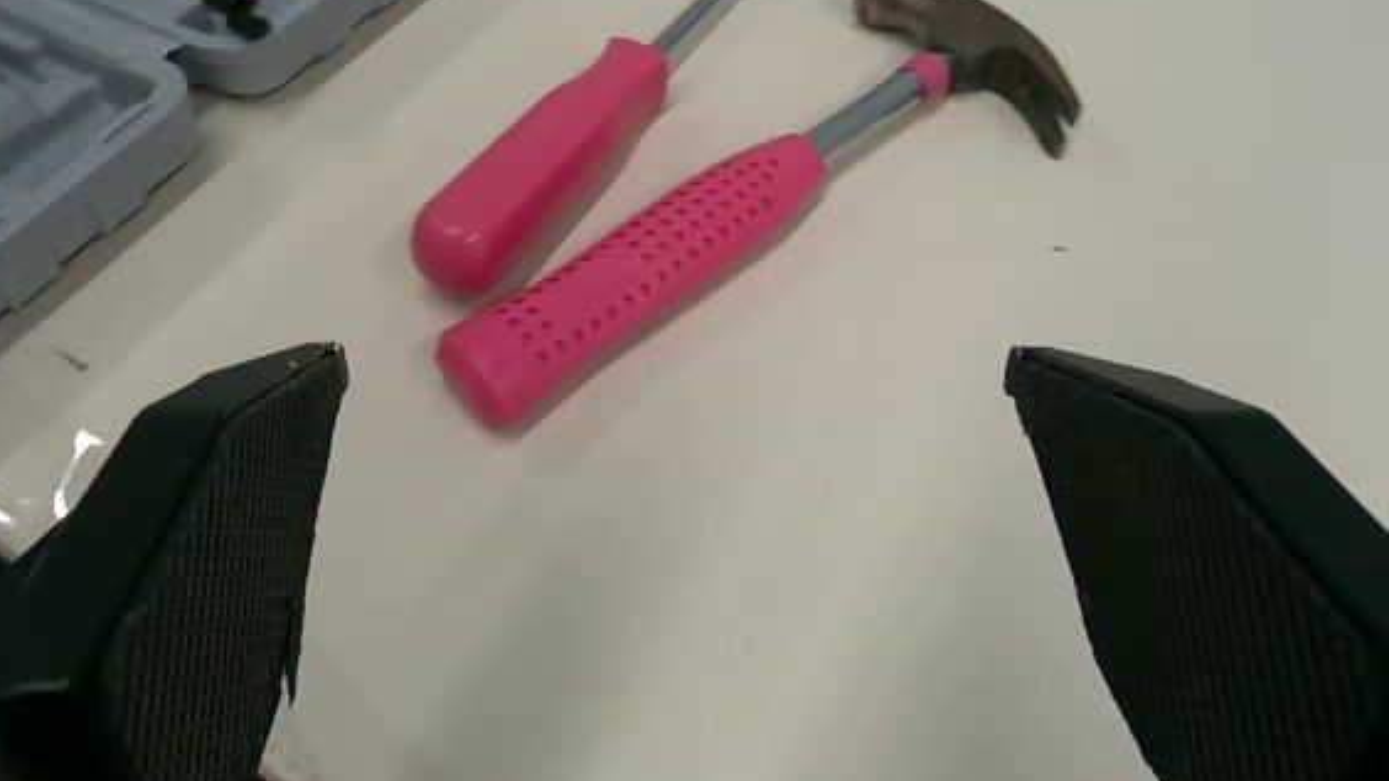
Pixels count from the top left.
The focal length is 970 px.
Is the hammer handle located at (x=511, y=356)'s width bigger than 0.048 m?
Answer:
Nope.
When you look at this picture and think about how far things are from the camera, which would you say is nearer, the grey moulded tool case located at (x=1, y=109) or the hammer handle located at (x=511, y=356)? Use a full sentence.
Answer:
Of the grey moulded tool case located at (x=1, y=109) and the hammer handle located at (x=511, y=356), the shallower in depth is the hammer handle.
